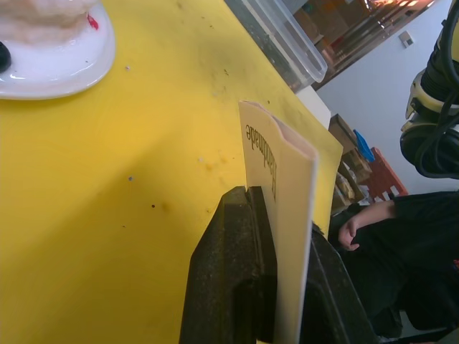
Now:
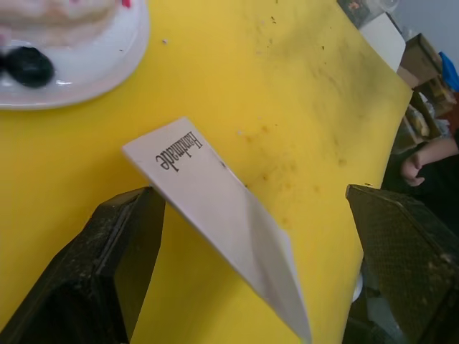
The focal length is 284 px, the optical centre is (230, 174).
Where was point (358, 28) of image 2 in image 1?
[294, 92]
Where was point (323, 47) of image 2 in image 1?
[268, 101]
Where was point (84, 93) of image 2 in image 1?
[42, 91]
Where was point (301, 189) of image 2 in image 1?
hidden
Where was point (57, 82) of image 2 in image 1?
[10, 74]
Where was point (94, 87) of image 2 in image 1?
[53, 88]
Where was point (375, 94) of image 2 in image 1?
[314, 145]
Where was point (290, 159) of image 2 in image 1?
hidden
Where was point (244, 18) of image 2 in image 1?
[200, 65]
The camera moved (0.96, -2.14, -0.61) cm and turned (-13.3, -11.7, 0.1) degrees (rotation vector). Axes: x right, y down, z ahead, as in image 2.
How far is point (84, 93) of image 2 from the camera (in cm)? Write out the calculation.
In image 1: (42, 91)
Lens distortion: small
Corrected for the turn = (42, 91) rotated by (13.3, 11.7, -0.1) degrees = (103, 27)
Disparity in y = 27 - 93 = -66 px
Pixels from centre = 27 - 174 = -147 px
Depth = (focal length · move down - pixels from centre · move ahead) / disparity = (284 · (-2.14) - (-147) · (-0.61)) / (-66) = (-607.76 - 89.67) / (-66) = -697.43 / (-66) = 10.6 cm
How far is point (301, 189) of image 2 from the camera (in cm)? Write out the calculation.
In image 1: hidden, so can't triangulate
Depth ≈ 17.5 cm
